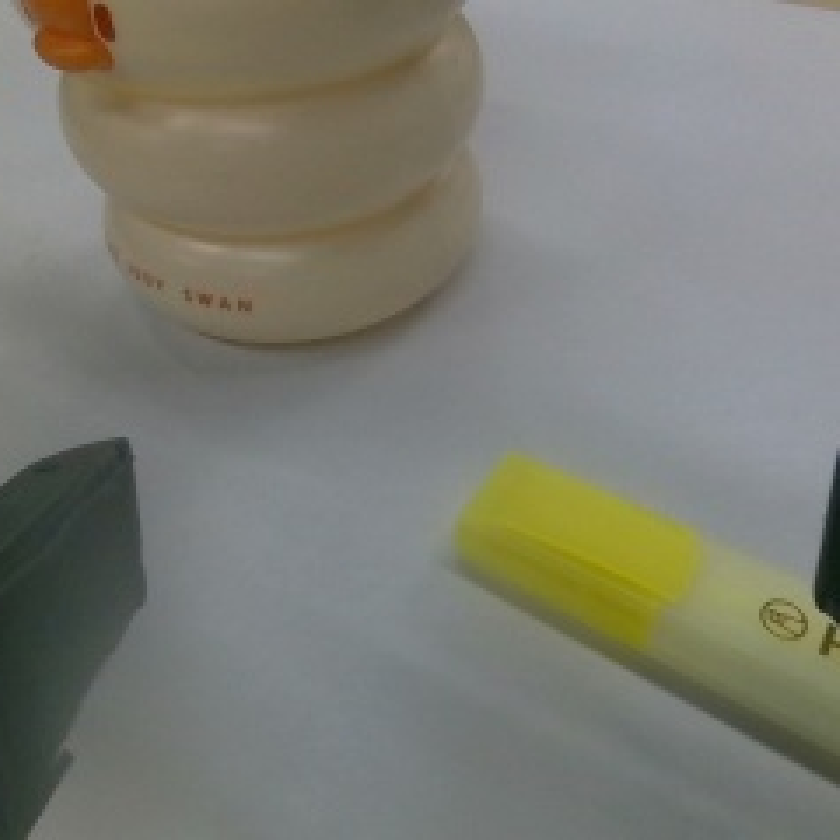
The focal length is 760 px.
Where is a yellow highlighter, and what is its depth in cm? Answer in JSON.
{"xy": [691, 610], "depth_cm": 12.7}
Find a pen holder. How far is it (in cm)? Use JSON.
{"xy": [267, 113], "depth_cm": 15.0}
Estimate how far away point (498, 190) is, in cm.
24.3
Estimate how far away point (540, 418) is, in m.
0.176
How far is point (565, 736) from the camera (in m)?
0.127
